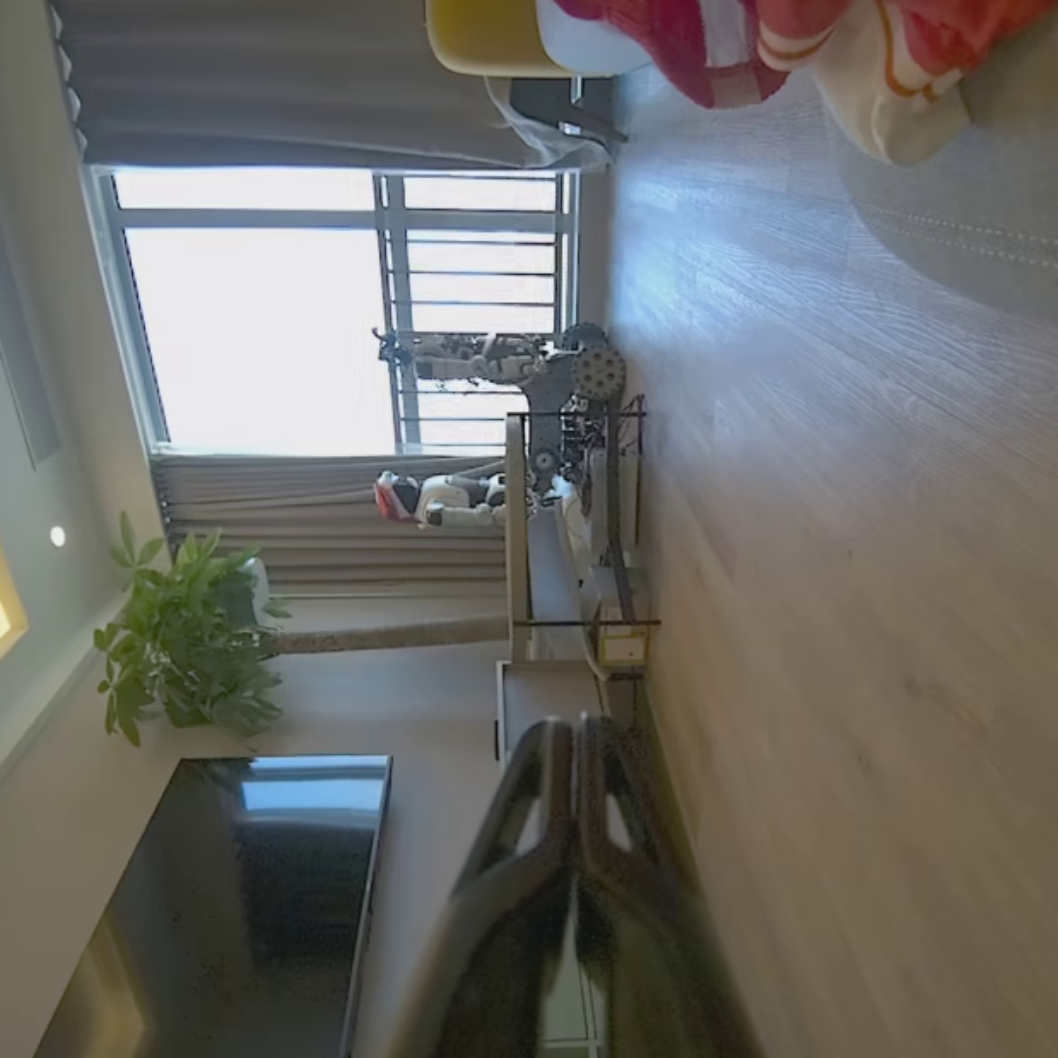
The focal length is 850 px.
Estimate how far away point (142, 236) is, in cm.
378.7
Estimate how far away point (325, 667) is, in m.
3.537
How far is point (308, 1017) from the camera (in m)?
2.107
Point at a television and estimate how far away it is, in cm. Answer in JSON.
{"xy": [207, 1002], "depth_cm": 219.6}
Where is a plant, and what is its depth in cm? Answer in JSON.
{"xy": [185, 643], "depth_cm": 337.0}
